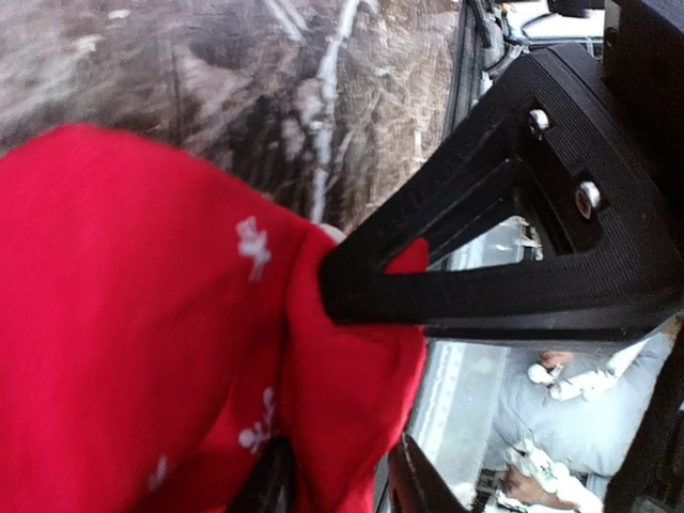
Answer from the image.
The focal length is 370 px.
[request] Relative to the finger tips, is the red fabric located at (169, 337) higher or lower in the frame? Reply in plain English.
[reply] The red fabric located at (169, 337) is higher in the frame.
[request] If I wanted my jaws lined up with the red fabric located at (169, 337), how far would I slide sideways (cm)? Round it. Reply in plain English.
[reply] For the red fabric: 3 centimetres left.
